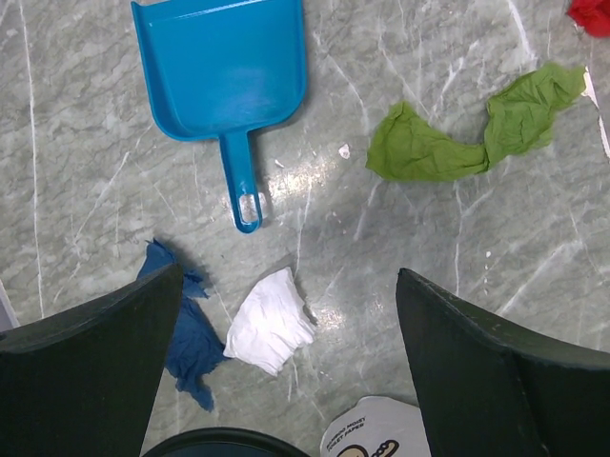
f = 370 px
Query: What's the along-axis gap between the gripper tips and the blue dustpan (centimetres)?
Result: 19.7 cm
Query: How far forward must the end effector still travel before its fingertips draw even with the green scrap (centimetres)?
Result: 13.3 cm
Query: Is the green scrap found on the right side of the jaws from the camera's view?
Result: yes
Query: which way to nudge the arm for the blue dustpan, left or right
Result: left
